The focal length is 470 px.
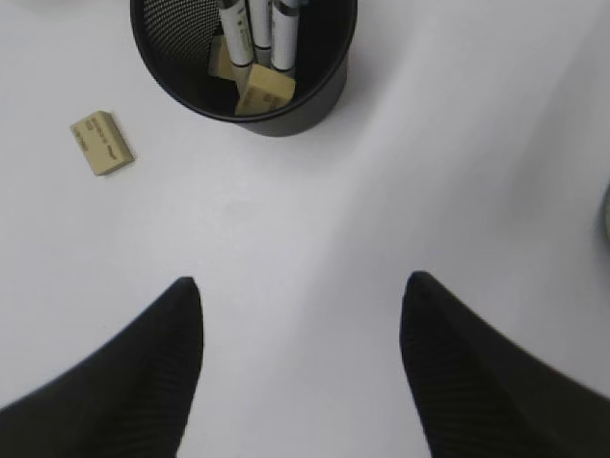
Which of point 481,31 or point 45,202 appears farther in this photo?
point 45,202

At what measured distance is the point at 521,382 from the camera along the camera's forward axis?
0.07 metres

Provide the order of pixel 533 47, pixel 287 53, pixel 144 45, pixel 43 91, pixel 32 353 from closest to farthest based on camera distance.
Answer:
1. pixel 144 45
2. pixel 287 53
3. pixel 533 47
4. pixel 43 91
5. pixel 32 353

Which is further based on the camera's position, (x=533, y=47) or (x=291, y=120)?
(x=533, y=47)

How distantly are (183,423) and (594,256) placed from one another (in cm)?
23.8

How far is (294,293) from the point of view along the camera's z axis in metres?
0.28

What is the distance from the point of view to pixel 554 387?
7.2 centimetres

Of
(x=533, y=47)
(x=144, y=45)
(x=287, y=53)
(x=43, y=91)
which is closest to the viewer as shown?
(x=144, y=45)

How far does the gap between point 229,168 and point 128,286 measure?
94 mm

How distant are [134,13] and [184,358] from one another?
0.422ft

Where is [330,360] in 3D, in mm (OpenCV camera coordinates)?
(15, 76, 280)

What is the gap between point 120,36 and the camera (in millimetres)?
260

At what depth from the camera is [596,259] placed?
0.845 ft

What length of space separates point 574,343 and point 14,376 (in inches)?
13.03

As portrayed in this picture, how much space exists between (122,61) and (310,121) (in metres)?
0.12

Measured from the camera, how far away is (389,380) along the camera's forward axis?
27.9cm

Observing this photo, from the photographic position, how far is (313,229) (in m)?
0.27

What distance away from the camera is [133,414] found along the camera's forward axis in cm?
7.7

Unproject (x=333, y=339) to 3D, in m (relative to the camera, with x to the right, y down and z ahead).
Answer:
(0.017, 0.064, 0.278)

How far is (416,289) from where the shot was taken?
4.23 inches

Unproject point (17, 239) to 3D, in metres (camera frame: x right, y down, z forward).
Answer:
(-0.170, 0.006, 0.284)

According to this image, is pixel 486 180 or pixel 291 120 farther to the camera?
pixel 486 180

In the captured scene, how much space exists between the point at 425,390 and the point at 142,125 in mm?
221
